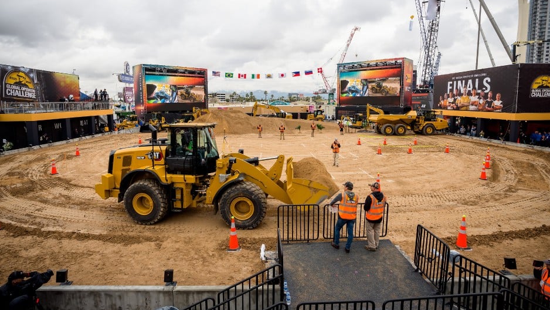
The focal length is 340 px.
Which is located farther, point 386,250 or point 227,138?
point 227,138

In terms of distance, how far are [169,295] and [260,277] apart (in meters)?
1.77

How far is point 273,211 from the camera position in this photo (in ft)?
34.6

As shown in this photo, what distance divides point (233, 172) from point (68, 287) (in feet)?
14.1

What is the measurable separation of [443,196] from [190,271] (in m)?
9.71

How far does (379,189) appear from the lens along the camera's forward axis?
22.7ft

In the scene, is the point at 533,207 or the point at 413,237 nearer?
the point at 413,237

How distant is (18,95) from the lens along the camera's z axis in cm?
2947

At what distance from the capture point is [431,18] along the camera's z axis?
3111 inches

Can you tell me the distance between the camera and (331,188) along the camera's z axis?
9726mm

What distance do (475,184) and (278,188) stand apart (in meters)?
9.91

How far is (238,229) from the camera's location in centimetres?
892

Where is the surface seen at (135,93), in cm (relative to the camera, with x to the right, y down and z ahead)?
(-2130, -941, 5150)

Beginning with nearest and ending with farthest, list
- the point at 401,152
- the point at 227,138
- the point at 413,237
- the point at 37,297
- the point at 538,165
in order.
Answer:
the point at 37,297
the point at 413,237
the point at 538,165
the point at 401,152
the point at 227,138

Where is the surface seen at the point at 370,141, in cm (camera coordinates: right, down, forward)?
(787, -109, 2815)

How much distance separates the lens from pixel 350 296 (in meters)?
5.51

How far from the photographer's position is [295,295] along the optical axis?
5573 mm

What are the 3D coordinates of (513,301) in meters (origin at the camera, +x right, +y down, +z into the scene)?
(3.38, 2.08, 4.85)

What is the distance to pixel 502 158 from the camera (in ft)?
65.5

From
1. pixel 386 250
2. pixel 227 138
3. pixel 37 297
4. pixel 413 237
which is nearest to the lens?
pixel 37 297

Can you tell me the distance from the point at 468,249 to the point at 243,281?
5795mm

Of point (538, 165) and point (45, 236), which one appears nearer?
point (45, 236)

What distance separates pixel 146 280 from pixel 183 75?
51.3 metres
